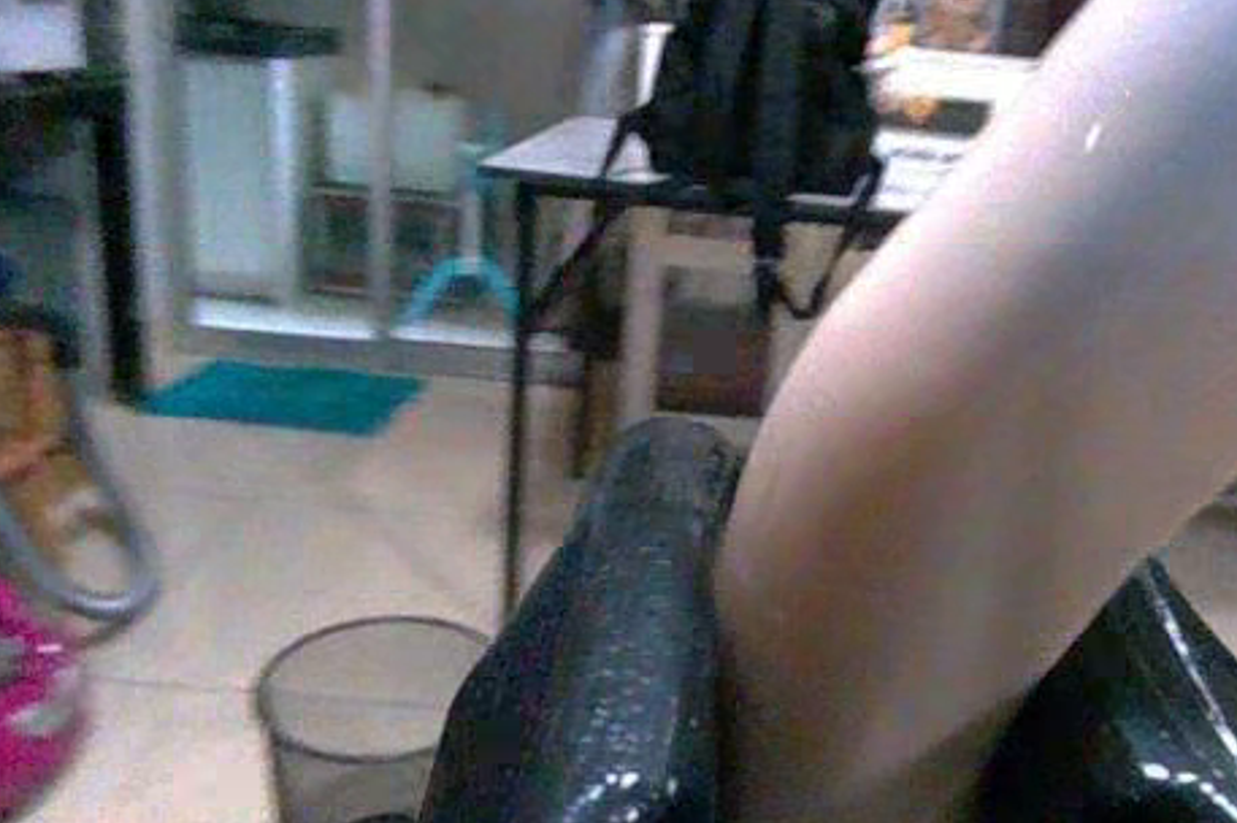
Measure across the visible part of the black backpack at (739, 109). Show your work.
Physical size: about 26.6 cm
Edges: (658, 70), (878, 176)
Apparent size = sqrt((878 - 658)^2 + (176 - 70)^2) = 244 px
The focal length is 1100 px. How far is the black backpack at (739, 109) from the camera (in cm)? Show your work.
Distance = focal length * physical size / apparent size = 1100 * 26.6 / 244 = 119.9 cm
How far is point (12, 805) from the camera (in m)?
1.06
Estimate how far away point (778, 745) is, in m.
0.07
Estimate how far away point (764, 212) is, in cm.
113.0
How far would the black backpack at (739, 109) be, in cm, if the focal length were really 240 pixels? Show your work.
Distance = focal length * physical size / apparent size = 240 * 26.6 / 244 = 26.2 cm
